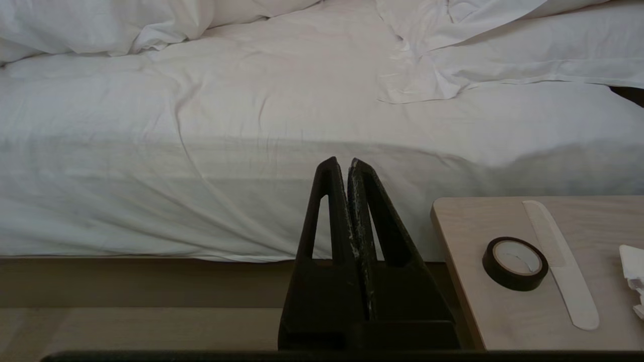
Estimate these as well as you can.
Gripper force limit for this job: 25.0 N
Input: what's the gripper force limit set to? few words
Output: 25.0 N
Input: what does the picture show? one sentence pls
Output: A black gripper in front of a bed with white sheets, next to a light wood surface holding a dark roll of tape, a long pale flat item and something white and crumpled.
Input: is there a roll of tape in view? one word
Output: Yes
Input: What's the depth to the tape roll at <514, 263>? In millimetres, please.
Output: approx. 327 millimeters
Input: How far back from the lens is the bedside table at <503, 302>? In millimetres, please.
Output: approx. 308 millimeters
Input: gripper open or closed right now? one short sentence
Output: The gripper is closed.
Input: How far back from the lens is the spot at <558, 256>? In millimetres, please.
Output: approx. 347 millimeters
